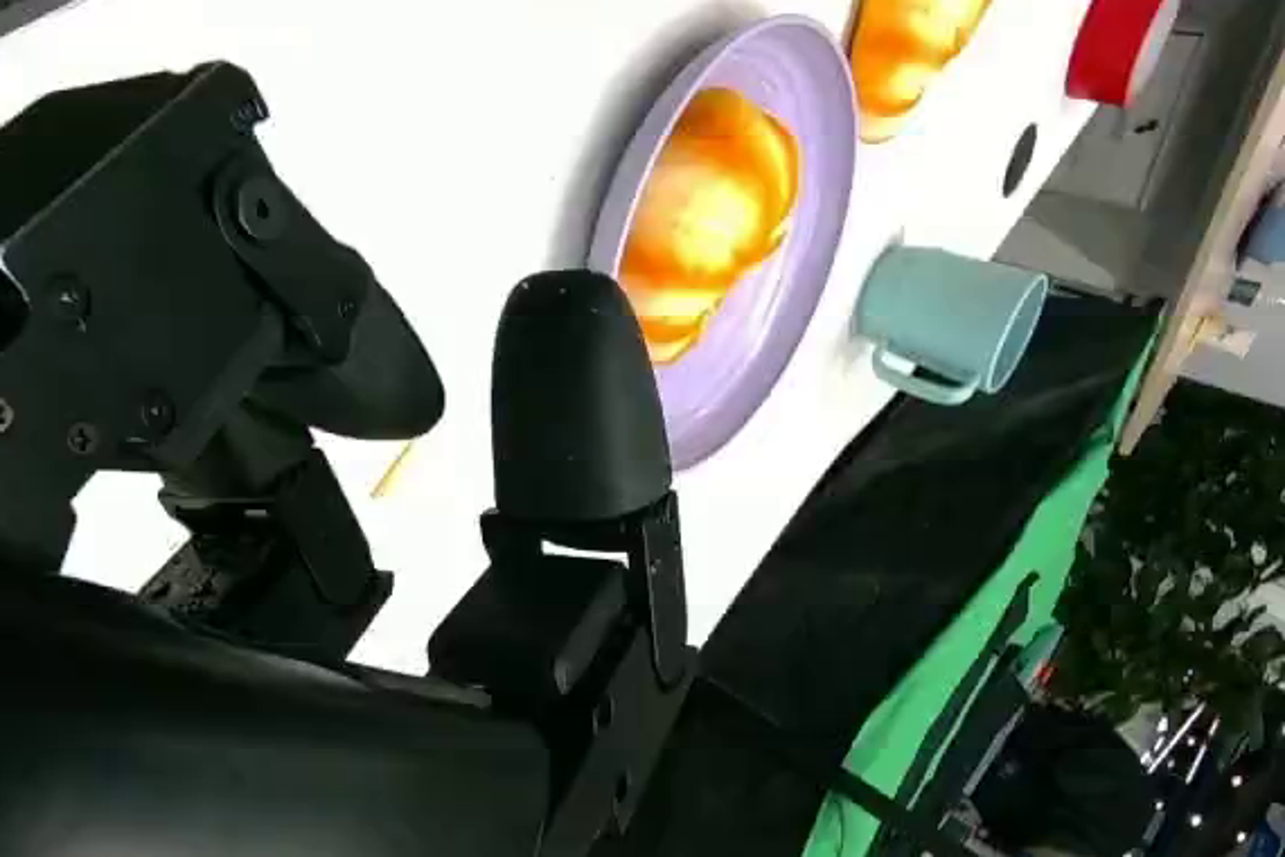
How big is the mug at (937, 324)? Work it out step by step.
Real size ~ 11.1 cm
Edges: (860, 303), (1023, 348)
Size in pixels = sqrt((1023 - 860)**2 + (348 - 303)**2) = 169 px
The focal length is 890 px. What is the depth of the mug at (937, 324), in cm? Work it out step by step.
Distance from the camera = focal length * real size / size in pixels = 890 * 11.1 / 169 = 58.5 cm
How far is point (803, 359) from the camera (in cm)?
54.4
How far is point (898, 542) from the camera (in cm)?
95.4
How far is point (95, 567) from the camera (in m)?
0.234
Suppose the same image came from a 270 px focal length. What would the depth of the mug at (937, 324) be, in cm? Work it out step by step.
Distance from the camera = focal length * real size / size in pixels = 270 * 11.1 / 169 = 17.7 cm
